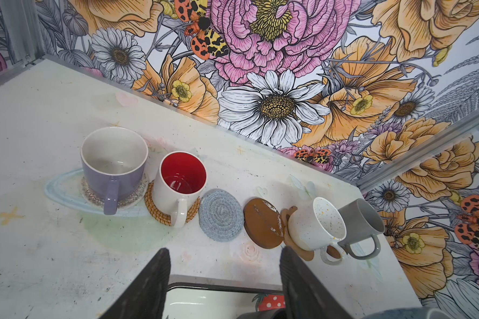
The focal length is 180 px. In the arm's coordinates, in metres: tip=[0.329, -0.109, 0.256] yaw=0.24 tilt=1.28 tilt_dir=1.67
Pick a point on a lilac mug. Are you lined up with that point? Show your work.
Lilac mug: at (113, 148)
Where the gripper would land, going straight down: (145, 316)
Gap right in the image ≈ -0.123 m
Gap up in the image ≈ 0.202 m
Image right, in the arm's axes = (cos(yaw), sin(yaw)) = (cos(0.24), sin(0.24)) = (0.971, 0.238)
Image up, in the arm's axes = (-sin(yaw), cos(yaw)) = (-0.238, 0.971)
Move = gap right · image right + gap up · image up = -0.123 · (0.971, 0.238) + 0.202 · (-0.238, 0.971) = (-0.168, 0.167) m
Target = tip + move = (0.329, -0.109) + (-0.168, 0.167) = (0.161, 0.058) m
Distance to move = √((-0.168)² + 0.167²) = 0.237 m
Lined up (within 0.02 m)? 0.237 ≥ 0.02, so no
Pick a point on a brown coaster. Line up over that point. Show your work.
Brown coaster: at (262, 221)
Where the gripper would land, going straight down: (145, 316)
Gap right in the image ≈ 0.211 m
Gap up in the image ≈ 0.167 m
Image right, in the arm's axes = (cos(yaw), sin(yaw)) = (cos(0.24), sin(0.24)) = (0.971, 0.238)
Image up, in the arm's axes = (-sin(yaw), cos(yaw)) = (-0.238, 0.971)
Move = gap right · image right + gap up · image up = 0.211 · (0.971, 0.238) + 0.167 · (-0.238, 0.971) = (0.165, 0.212) m
Target = tip + move = (0.329, -0.109) + (0.165, 0.212) = (0.494, 0.103) m
Distance to move = √(0.165² + 0.212²) = 0.269 m
Lined up before moving (within 0.02 m)? 0.269 ≥ 0.02, so no
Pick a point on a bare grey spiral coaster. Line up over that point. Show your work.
Bare grey spiral coaster: at (221, 215)
Where the gripper would land, going straight down: (145, 316)
Gap right in the image ≈ 0.107 m
Gap up in the image ≈ 0.158 m
Image right, in the arm's axes = (cos(yaw), sin(yaw)) = (cos(0.24), sin(0.24)) = (0.971, 0.238)
Image up, in the arm's axes = (-sin(yaw), cos(yaw)) = (-0.238, 0.971)
Move = gap right · image right + gap up · image up = 0.107 · (0.971, 0.238) + 0.158 · (-0.238, 0.971) = (0.066, 0.179) m
Target = tip + move = (0.329, -0.109) + (0.066, 0.179) = (0.395, 0.070) m
Distance to move = √(0.066² + 0.179²) = 0.191 m
Lined up before moving (within 0.02 m)? 0.191 ≥ 0.02, so no
